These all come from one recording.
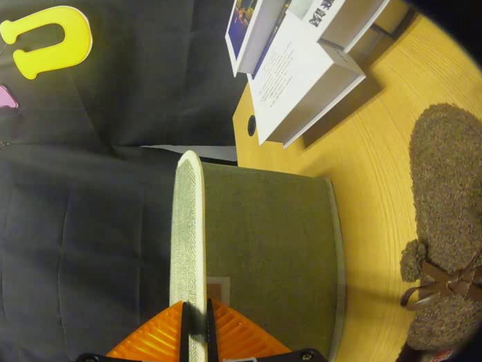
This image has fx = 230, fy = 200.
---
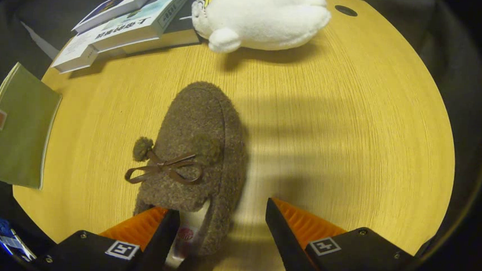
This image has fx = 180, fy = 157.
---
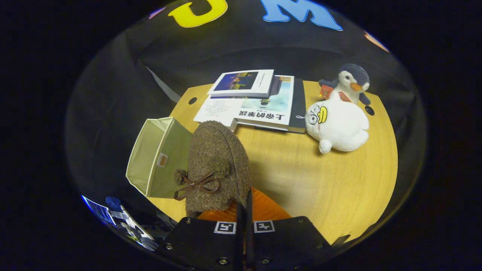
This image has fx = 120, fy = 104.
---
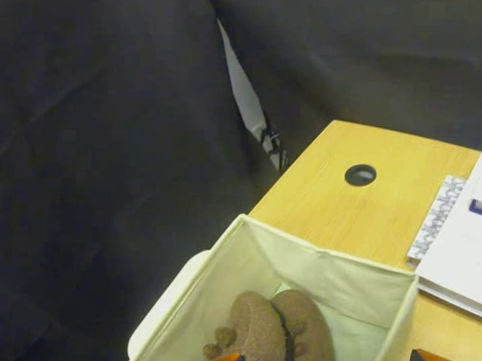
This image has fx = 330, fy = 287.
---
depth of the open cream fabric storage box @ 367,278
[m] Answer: About 0.255 metres.
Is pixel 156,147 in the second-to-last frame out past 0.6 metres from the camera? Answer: no
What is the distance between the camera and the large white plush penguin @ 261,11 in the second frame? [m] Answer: That's 0.161 metres.
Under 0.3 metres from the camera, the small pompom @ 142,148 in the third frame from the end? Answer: yes
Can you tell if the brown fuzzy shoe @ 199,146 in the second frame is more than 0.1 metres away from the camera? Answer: yes
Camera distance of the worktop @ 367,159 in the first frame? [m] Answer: 0.210 metres or so.
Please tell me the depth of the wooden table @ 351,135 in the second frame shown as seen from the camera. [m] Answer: It's 0.187 metres away.
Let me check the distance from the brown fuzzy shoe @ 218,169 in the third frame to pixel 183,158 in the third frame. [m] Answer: Just about 0.314 metres.
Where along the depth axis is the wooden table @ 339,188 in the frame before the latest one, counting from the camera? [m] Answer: That's 0.246 metres.
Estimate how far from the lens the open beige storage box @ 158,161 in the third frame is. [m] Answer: Maybe 0.270 metres.
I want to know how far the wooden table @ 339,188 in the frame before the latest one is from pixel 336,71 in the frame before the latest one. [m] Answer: Close to 0.550 metres.
